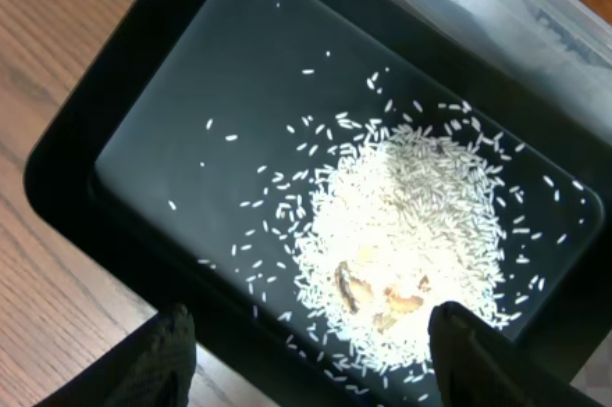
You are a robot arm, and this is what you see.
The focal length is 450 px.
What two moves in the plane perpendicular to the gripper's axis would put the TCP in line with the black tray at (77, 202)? left by 130 mm; down by 57 mm
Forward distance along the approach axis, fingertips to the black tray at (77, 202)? approx. 149 mm
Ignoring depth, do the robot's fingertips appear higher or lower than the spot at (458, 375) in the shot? higher
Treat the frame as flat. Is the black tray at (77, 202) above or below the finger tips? above
